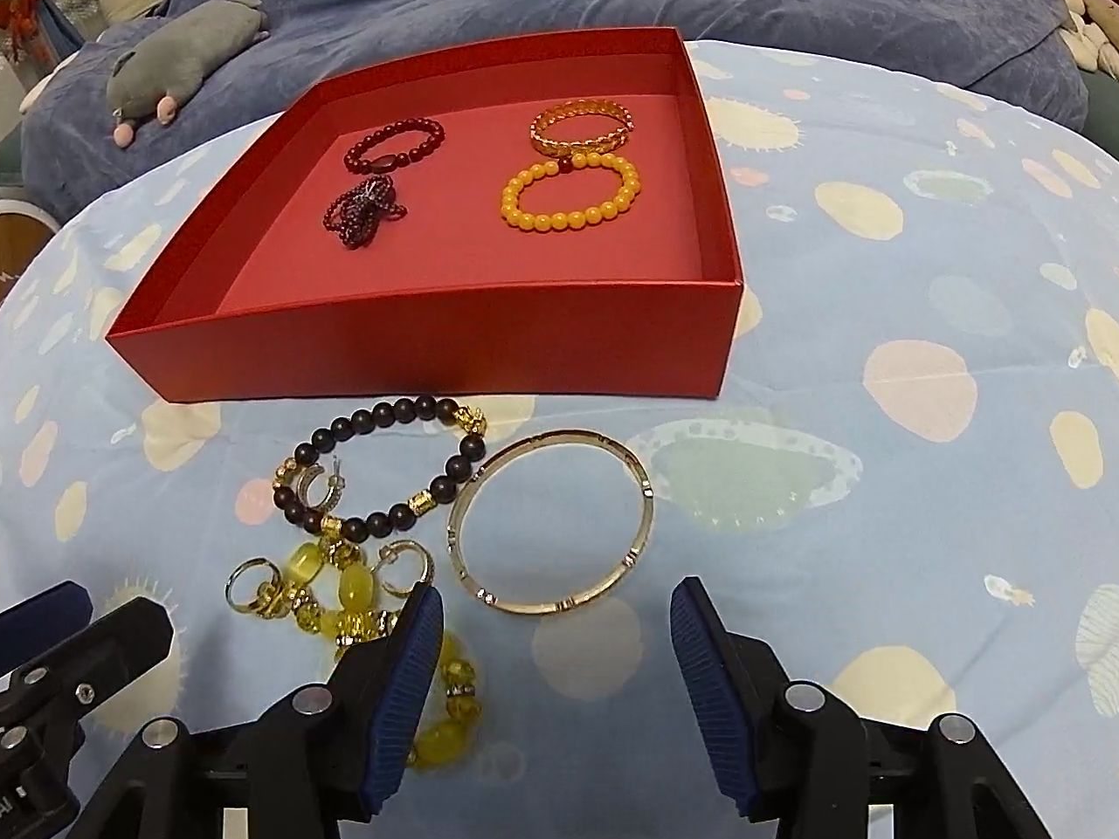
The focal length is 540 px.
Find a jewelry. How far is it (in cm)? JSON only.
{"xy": [613, 447], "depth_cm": 16.5}
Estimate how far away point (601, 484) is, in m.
0.161
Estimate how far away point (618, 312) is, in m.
0.138
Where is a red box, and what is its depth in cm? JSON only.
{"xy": [429, 309], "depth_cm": 14.4}
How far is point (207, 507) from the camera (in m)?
0.178
